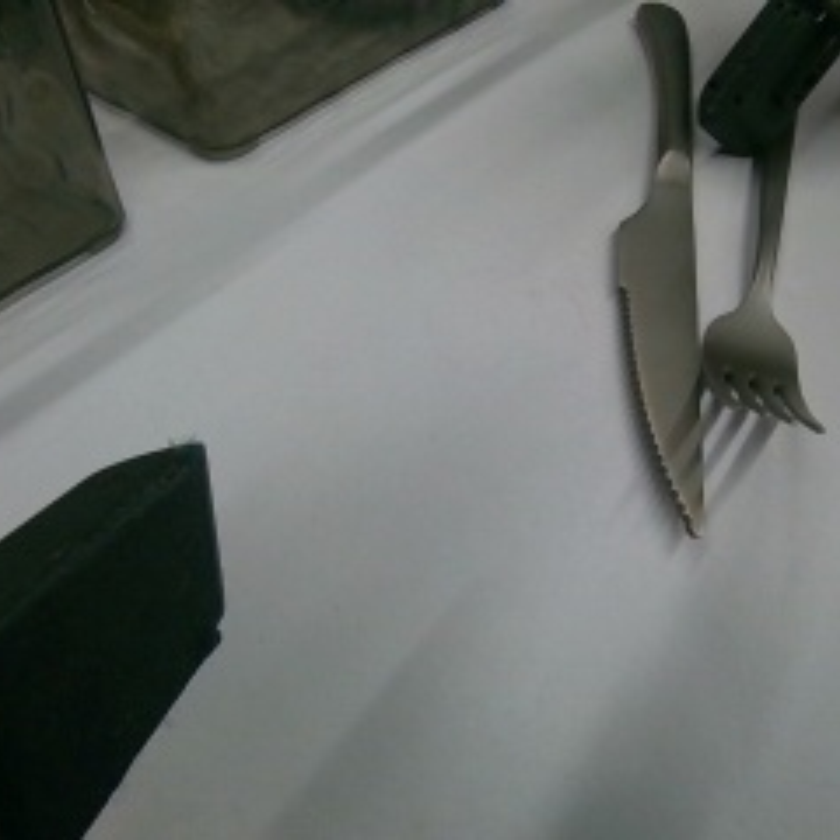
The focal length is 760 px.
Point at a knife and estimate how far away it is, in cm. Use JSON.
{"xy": [652, 239], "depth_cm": 20.6}
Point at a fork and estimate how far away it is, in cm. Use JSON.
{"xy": [750, 362], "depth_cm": 18.3}
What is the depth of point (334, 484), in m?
0.155
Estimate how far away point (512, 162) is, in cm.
22.7
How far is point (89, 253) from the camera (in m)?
0.184
